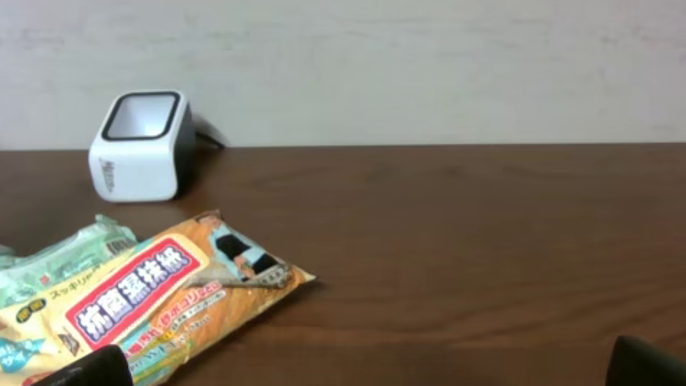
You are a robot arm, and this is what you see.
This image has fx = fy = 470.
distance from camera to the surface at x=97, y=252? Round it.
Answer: about 14 in
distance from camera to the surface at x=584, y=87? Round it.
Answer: about 22 in
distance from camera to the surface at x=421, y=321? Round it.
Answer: about 13 in
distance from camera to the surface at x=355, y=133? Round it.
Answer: about 24 in
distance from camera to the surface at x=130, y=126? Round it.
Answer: about 20 in
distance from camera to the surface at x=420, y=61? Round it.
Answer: about 22 in
